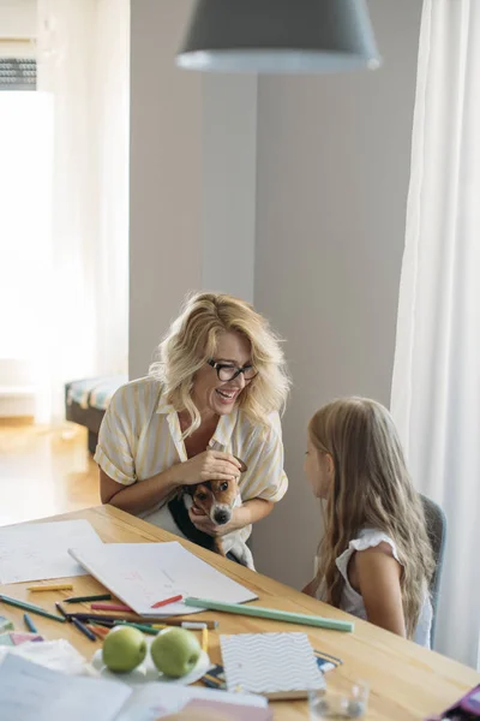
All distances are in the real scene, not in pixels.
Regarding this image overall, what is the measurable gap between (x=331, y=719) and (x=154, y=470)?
1.20 meters

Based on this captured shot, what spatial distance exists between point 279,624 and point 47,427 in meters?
4.82

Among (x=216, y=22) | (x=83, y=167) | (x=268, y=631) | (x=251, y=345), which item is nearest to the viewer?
(x=216, y=22)

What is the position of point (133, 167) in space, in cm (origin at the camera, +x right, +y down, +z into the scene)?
(-36, -66, 331)

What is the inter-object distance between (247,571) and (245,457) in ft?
1.91

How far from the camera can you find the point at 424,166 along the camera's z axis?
255 centimetres

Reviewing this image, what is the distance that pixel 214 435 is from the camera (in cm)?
251

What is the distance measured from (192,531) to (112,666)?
34.1 inches

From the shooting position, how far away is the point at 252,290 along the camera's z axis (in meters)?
3.34

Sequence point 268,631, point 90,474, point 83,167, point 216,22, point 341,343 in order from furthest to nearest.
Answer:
1. point 83,167
2. point 90,474
3. point 341,343
4. point 268,631
5. point 216,22

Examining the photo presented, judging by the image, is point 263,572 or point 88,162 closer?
point 263,572

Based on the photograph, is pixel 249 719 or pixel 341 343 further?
pixel 341 343

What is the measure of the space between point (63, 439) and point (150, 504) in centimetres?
371

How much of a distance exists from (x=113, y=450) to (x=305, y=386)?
917 millimetres

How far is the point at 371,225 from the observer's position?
2912mm

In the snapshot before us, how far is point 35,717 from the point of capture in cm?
137

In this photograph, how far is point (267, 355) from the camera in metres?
2.44

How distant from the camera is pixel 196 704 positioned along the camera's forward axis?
142cm

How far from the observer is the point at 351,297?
301 centimetres

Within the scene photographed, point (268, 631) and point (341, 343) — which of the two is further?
point (341, 343)

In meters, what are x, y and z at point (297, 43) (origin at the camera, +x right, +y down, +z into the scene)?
(0.08, -0.43, 1.33)

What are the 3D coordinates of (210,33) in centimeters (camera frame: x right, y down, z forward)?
(-4, -46, 136)

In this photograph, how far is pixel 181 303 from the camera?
3182 millimetres
